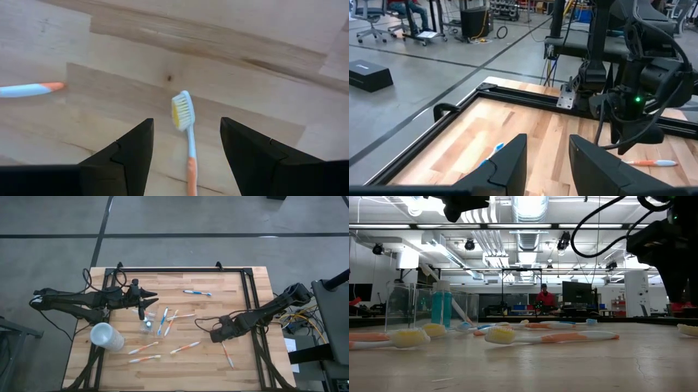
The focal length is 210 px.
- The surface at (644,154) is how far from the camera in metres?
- 0.5 m
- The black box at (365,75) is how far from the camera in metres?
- 2.3 m
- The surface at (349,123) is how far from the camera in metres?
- 1.9 m
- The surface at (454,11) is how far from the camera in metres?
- 5.0 m
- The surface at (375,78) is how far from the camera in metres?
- 2.4 m
